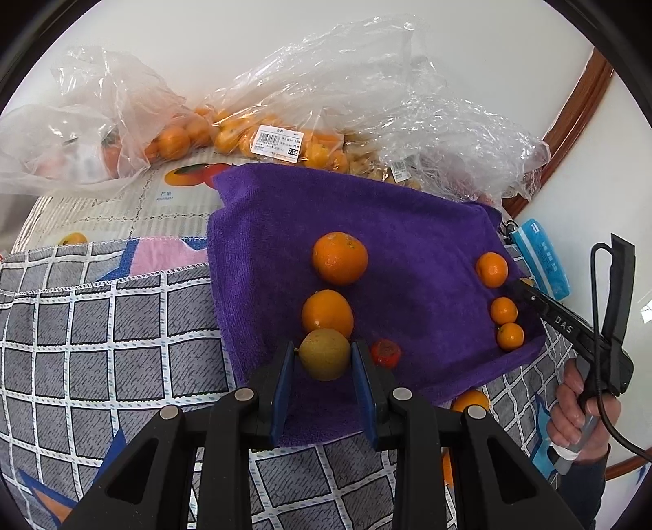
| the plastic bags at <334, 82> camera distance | 22.4 cm |
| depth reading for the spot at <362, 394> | 8.6 cm |
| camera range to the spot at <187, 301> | 14.8 cm |
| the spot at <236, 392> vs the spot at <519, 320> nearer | the spot at <236, 392> |
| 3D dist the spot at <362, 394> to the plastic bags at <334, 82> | 30.9 cm |
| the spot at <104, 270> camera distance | 13.7 cm |
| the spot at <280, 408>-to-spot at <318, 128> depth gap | 17.2 cm |
